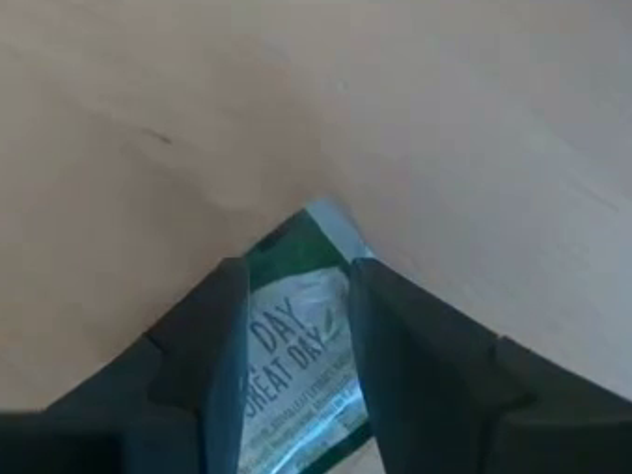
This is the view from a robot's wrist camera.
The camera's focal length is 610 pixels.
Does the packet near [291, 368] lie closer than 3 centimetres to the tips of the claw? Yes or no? Yes
